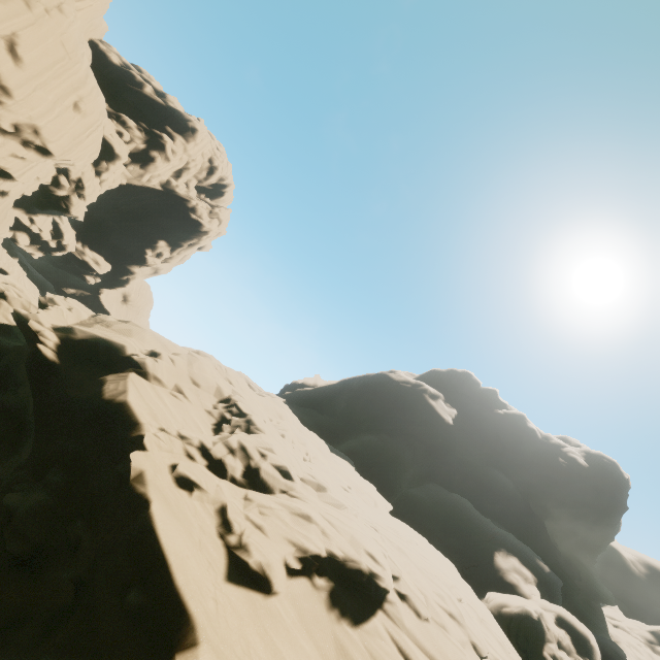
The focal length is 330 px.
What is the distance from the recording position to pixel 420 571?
13.5 metres

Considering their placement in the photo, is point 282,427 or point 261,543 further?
point 282,427

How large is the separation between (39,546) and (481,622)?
61.0 feet

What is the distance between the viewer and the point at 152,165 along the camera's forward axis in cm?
4791

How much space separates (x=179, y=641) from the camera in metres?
6.20

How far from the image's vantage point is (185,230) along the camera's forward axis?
199 feet

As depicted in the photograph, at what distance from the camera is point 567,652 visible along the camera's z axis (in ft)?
67.5

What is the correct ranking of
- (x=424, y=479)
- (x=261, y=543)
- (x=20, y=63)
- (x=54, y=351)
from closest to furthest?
(x=261, y=543)
(x=54, y=351)
(x=20, y=63)
(x=424, y=479)

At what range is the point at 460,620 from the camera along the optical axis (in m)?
12.3

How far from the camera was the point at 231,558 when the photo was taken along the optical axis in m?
8.79

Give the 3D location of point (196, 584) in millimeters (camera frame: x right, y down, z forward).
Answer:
(-2926, 5570, 7230)

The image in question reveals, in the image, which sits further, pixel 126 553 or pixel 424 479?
pixel 424 479

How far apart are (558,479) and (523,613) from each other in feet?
103

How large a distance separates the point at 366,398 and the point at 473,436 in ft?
56.6

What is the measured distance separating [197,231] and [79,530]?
61.1 meters

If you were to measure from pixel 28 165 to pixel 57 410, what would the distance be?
3054 centimetres

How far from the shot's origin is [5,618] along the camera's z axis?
713cm

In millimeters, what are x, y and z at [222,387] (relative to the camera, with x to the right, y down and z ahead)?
(-5842, 3103, 17891)

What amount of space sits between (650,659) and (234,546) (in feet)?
225

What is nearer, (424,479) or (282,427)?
(282,427)

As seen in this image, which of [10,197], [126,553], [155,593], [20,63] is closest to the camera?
[155,593]

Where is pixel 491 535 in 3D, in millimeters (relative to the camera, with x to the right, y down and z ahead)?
(16139, 20573, 33000)

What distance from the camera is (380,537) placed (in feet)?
45.6
